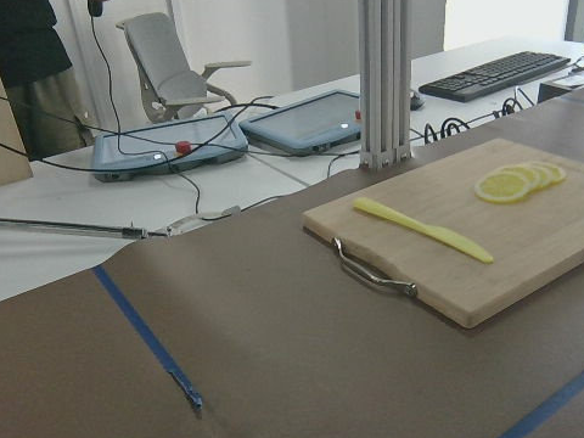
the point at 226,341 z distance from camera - 461 millimeters
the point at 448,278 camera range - 478 millimeters
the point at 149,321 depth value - 493 millimeters
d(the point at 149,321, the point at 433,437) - 258 millimeters
